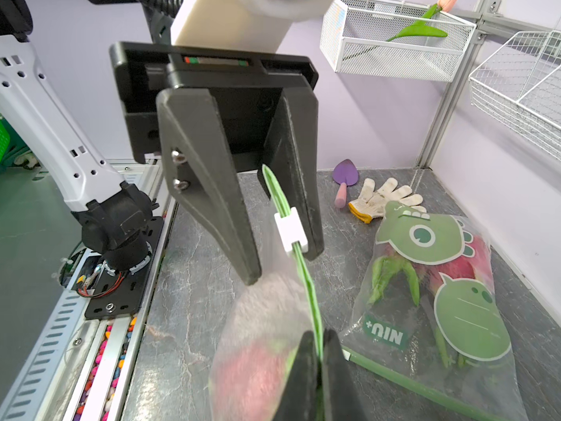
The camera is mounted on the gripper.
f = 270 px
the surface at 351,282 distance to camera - 0.494 m.
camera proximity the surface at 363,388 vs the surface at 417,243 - The surface at 363,388.
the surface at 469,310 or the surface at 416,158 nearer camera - The surface at 469,310.
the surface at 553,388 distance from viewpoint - 0.364 m.
